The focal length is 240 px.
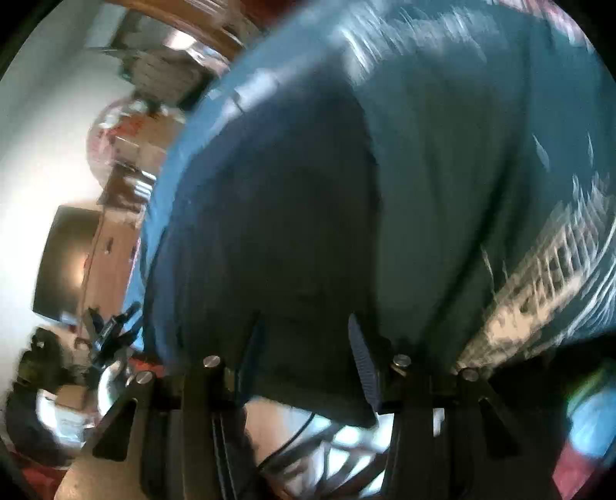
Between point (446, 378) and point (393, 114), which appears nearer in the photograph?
point (446, 378)

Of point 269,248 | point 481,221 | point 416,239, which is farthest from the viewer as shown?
point 269,248

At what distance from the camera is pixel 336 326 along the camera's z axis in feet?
0.506

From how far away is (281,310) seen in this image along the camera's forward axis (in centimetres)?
18.0

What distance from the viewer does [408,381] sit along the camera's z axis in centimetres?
6.6

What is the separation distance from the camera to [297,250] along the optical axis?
0.644 feet

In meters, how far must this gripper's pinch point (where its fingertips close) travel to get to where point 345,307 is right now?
0.036

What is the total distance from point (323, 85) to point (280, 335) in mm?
293

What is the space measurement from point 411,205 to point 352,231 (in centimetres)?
4.8

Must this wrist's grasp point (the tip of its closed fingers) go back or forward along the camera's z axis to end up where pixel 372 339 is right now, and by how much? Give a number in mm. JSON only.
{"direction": "back", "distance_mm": 37}

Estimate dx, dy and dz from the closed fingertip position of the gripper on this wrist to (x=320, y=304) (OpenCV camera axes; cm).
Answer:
(0.8, -0.5, 3.7)

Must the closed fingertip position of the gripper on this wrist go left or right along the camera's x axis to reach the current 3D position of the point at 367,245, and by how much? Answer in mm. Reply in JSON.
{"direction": "right", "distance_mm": 40}

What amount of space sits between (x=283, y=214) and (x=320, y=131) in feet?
0.317

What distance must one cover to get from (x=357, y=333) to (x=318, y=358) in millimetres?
62

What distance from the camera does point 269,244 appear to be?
0.716ft

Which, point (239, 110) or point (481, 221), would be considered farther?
point (239, 110)

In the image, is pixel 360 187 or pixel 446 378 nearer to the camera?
pixel 446 378

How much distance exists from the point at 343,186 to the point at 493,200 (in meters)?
0.115

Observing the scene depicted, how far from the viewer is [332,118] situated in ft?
0.709

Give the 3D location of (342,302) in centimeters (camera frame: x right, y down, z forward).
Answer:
(2.4, 2.9, 15.8)

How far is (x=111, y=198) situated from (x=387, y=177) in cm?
208.3

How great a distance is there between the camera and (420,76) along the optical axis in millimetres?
143

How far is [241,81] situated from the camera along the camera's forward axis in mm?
539

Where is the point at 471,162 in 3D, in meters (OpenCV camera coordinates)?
(0.100, -0.059, 0.112)

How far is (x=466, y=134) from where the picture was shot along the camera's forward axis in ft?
0.376

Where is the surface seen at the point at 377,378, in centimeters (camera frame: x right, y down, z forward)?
(2.3, 4.0, 7.1)

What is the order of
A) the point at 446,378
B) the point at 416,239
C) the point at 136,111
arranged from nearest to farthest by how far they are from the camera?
1. the point at 446,378
2. the point at 416,239
3. the point at 136,111
